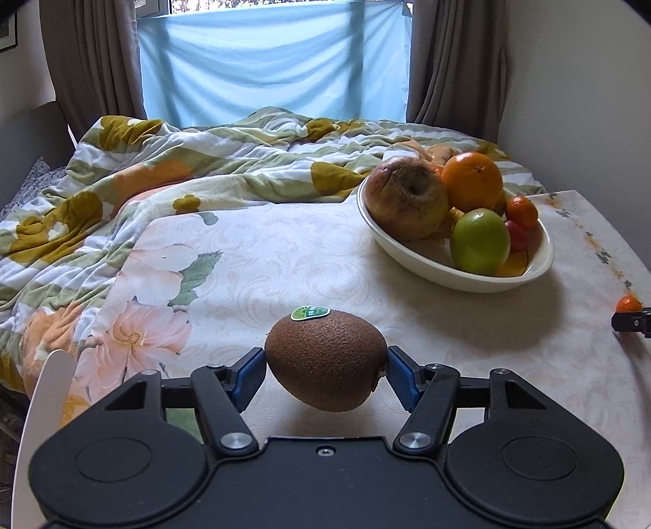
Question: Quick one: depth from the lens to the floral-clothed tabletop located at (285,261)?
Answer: 10.0 in

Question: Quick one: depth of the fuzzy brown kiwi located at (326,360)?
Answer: 4.8 in

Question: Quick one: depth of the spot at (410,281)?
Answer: 9.3 in

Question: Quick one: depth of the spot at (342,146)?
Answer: 35.9 in

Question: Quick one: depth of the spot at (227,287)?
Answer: 9.1 in

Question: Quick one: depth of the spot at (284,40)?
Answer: 40.7 in

